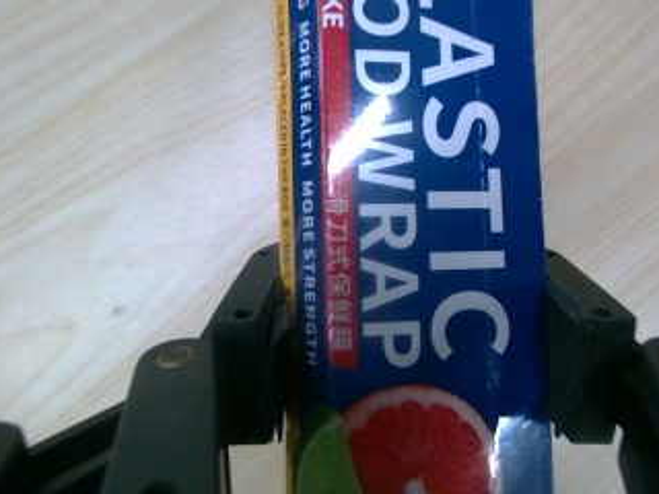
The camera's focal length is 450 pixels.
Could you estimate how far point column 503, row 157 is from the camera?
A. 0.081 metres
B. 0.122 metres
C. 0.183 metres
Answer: A
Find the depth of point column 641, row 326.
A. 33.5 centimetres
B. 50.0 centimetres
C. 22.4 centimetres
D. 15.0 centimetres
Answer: D
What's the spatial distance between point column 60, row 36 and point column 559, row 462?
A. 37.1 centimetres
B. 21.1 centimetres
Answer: B
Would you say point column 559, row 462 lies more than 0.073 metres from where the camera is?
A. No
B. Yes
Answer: B
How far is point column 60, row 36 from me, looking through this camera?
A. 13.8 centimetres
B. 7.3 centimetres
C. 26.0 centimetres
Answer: A
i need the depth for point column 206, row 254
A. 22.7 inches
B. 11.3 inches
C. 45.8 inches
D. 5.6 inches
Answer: D
